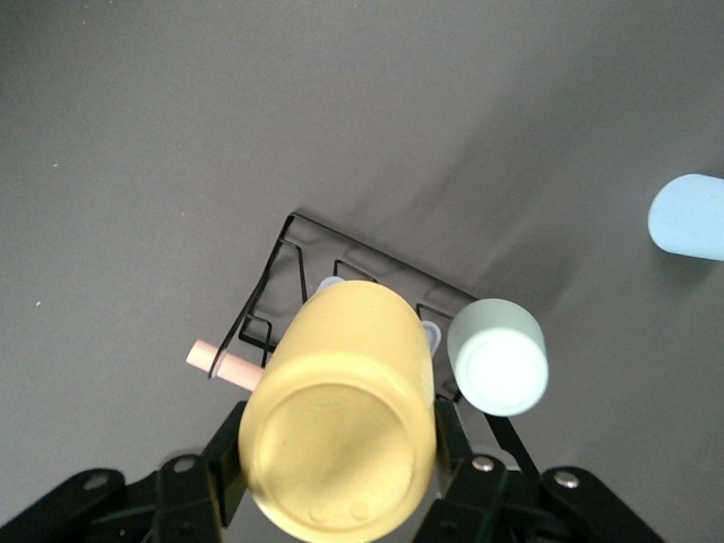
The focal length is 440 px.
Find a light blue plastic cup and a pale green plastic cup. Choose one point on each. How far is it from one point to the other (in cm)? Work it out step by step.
Light blue plastic cup: pixel (692, 216), depth ≈ 36.8 cm
Pale green plastic cup: pixel (498, 355), depth ≈ 26.9 cm
Gap in the image plane ≈ 22.0 cm
Depth gap = 36.8 - 26.9 = 9.9 cm
Straight-line distance = sqrt(gap in the image plane^2 + depth gap^2) = sqrt(22.0^2 + 9.9^2) = 24.1 cm
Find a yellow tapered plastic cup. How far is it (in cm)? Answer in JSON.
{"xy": [342, 412], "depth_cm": 12.2}
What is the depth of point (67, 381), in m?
0.43
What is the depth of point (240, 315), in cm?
41.4
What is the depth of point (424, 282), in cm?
41.9
